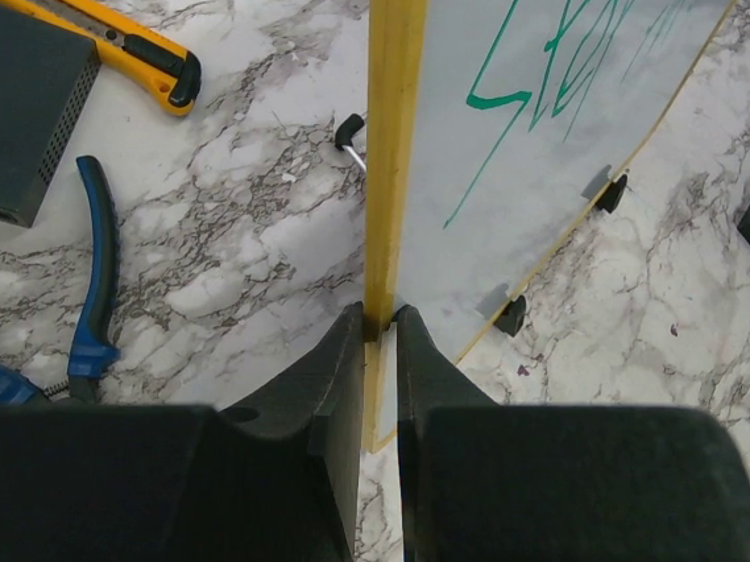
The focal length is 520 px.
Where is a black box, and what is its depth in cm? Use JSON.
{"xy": [40, 67], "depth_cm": 25.3}
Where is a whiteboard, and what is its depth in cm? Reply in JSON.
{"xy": [567, 36], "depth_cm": 11.8}
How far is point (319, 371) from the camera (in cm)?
9.5
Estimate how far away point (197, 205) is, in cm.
28.7
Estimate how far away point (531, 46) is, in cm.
10.4
